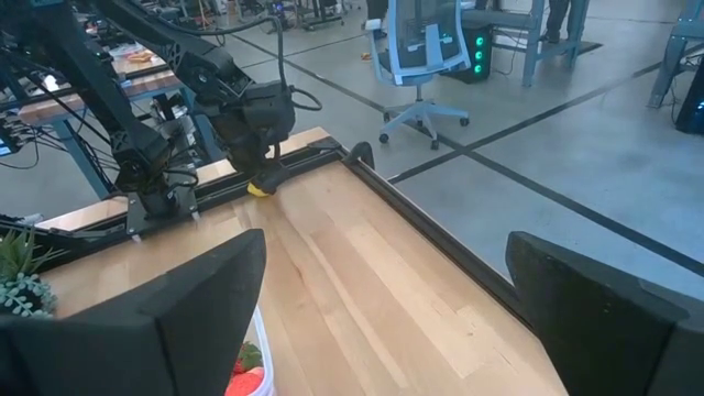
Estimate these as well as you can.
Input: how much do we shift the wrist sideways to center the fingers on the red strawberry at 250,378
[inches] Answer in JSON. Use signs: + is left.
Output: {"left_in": 4.7}
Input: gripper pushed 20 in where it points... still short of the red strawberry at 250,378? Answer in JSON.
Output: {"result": false}
